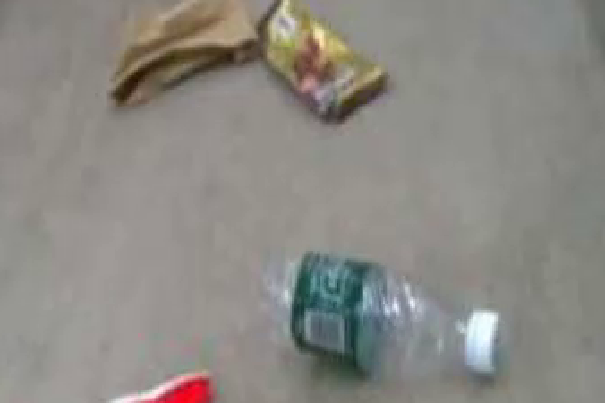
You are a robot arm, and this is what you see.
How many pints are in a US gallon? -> There are 8 US pints in a US gallon.
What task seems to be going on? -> It looks like scattered litter or packaging is to be picked up or sorted, though no action is visible.
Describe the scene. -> A clear plastic bottle with a green label and a white cap lies on its side on a plain grey surface. Near the top are a crumpled brown paper-like item and a yellowish printed package. Part of a bright red and white object shows at the bottom edge.
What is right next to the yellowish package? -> A crumpled brown paper-like item
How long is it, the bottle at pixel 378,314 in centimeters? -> Around 17.6 centimeters.
